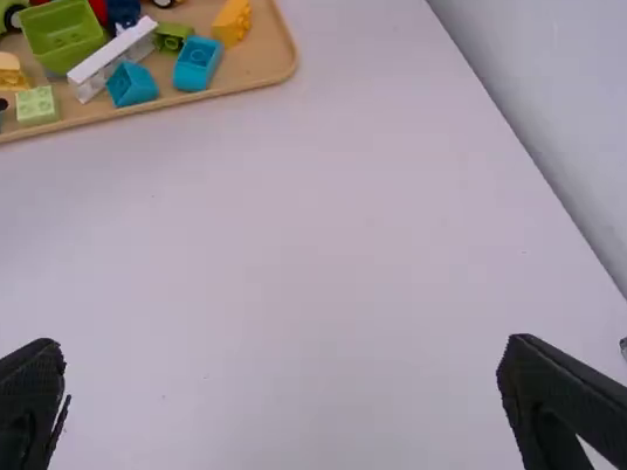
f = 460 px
Which way should the end effector shift to line up with the yellow block near [232, 22], left or right?
Answer:
left
Camera distance of the yellow block near [232, 22], in millimetres?
Answer:
451
lateral delta fingertips to the wooden tray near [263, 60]
Give it in millimetres. Use signs: + is right.
Answer:
-22
Compute the depth of the wooden tray in camera coordinates. Give it in millimetres.
Answer:
471
Which vertical adjustment, up or down in the camera picture, aims the jaws straight at the yellow block near [232, 22]?
Answer:
up
